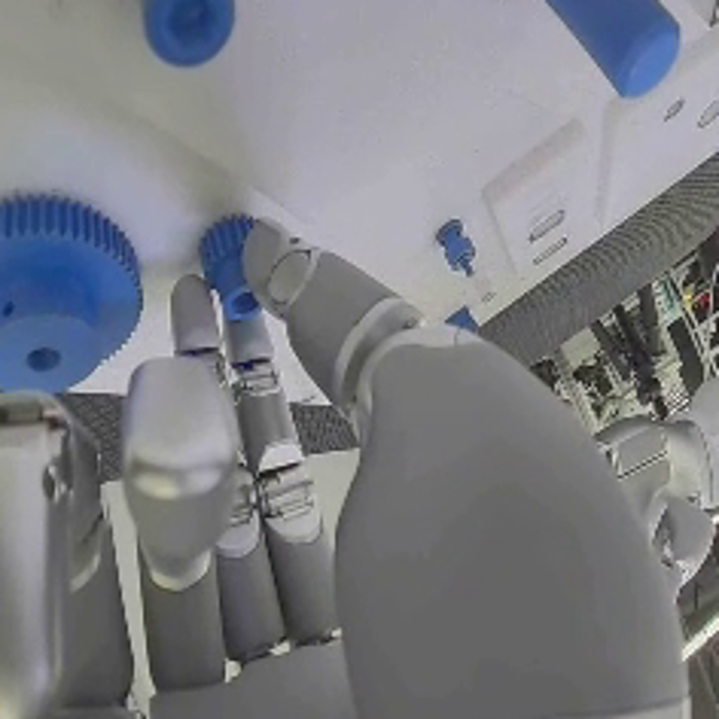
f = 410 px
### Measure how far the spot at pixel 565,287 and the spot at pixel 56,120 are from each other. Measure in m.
Best guess: 0.409 metres.

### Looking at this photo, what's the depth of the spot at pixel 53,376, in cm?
Looks like 10.1 centimetres.

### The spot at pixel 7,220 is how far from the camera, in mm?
Roughly 75 millimetres.

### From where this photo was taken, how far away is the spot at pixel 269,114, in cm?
About 10.2 centimetres.

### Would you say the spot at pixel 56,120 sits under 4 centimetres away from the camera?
no

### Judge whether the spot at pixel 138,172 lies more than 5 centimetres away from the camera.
yes

